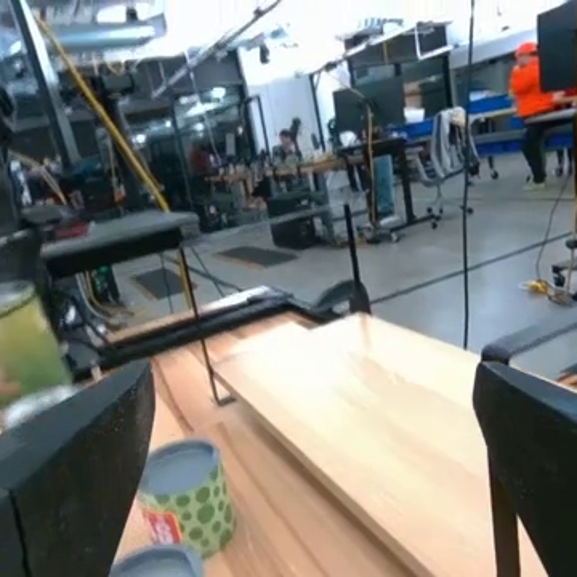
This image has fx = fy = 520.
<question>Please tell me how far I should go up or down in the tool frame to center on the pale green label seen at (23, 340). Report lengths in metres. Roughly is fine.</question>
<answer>0.13 down</answer>
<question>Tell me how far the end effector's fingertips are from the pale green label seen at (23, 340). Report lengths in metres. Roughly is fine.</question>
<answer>0.38</answer>
